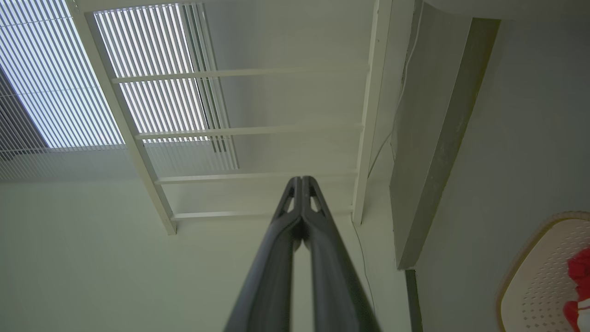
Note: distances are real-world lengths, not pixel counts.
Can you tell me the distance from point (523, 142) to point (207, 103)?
88.0cm

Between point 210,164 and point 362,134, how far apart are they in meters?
0.673

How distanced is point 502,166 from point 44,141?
1.798m

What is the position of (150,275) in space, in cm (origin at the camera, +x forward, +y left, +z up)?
(94.8, 61.9, -47.2)

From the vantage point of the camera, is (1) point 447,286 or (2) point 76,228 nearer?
(1) point 447,286

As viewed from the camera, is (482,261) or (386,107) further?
(386,107)

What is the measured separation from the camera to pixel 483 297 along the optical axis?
1.875 feet

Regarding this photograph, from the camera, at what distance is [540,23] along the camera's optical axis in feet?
1.270

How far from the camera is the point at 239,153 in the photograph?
1034 millimetres

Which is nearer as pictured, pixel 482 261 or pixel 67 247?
pixel 482 261

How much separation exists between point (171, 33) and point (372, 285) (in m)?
1.172

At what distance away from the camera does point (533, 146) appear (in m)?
0.426

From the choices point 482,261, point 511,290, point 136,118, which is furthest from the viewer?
point 136,118

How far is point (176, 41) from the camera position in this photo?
2.276ft

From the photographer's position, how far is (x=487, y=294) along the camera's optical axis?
557 millimetres

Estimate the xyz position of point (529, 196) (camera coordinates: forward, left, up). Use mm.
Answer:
(439, -477, -62)

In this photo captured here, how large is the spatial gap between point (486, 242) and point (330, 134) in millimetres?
647

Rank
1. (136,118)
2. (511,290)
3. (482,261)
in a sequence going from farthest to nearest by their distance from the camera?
(136,118) → (482,261) → (511,290)

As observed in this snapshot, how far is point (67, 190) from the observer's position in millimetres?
1049

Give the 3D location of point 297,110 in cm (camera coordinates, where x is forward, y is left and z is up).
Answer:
(96.4, -1.2, 23.3)

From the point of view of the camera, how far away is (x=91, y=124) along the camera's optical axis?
1.018 meters

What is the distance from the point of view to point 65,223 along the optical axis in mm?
1014

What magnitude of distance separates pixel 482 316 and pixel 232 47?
1137 millimetres
